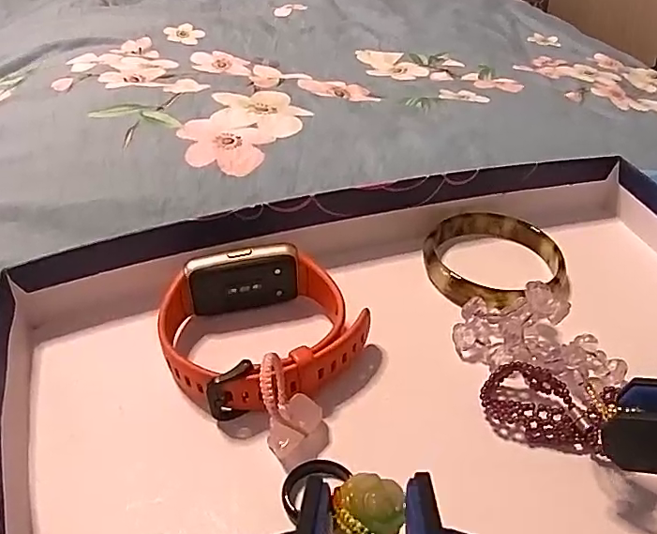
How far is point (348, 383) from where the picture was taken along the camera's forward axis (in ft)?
0.628

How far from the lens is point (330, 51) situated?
800 mm

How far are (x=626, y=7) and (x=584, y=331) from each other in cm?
221.9

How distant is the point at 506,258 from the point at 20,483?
0.695 feet

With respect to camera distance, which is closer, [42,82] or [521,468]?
[521,468]

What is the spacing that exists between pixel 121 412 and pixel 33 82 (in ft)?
1.737

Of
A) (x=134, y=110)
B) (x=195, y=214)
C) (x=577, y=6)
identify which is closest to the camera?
(x=195, y=214)

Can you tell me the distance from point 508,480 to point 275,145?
353 millimetres

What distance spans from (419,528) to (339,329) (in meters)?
0.097

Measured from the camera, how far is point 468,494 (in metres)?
0.157

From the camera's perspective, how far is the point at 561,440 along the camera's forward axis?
0.558 feet

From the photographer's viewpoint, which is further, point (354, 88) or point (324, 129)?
point (354, 88)

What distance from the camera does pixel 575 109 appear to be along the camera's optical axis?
2.065 ft

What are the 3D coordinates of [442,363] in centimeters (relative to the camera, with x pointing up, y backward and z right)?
(-3.4, -19.8, 4.0)

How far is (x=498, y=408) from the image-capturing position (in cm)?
17.6

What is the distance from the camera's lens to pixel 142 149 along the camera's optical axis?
435mm

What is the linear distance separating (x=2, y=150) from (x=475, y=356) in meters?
0.436

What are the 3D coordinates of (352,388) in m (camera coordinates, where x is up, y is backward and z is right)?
(-0.040, -0.190, 0.008)

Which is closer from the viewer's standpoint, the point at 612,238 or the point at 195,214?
the point at 612,238

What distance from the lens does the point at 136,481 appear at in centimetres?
16.1

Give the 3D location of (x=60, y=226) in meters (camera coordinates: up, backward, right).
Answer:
(0.033, -0.383, -0.191)

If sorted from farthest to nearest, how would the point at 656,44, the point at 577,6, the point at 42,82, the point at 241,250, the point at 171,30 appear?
the point at 577,6 > the point at 656,44 > the point at 171,30 > the point at 42,82 > the point at 241,250

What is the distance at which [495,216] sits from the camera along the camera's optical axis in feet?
0.846
